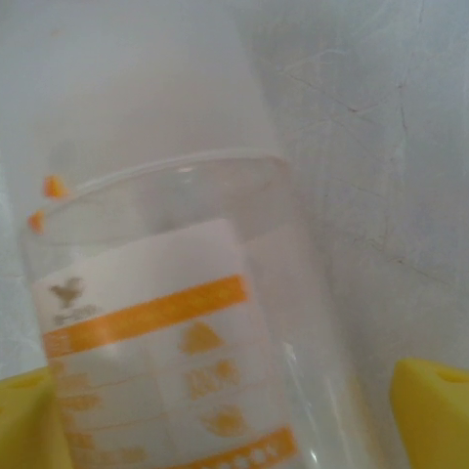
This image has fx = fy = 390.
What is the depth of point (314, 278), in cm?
10.7
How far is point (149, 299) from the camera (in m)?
0.05
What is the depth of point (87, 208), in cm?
6.0
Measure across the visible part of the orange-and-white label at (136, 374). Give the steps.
Actual span ≈ 3.4 cm
Edge pixels: (58, 395), (268, 340)
Span in pixels = √((268 − 58)² + (395 − 340)²) = 217 px
